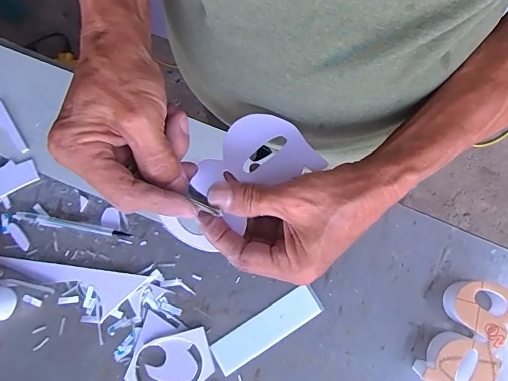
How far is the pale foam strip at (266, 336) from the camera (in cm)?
47.1
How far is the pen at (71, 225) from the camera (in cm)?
49.7
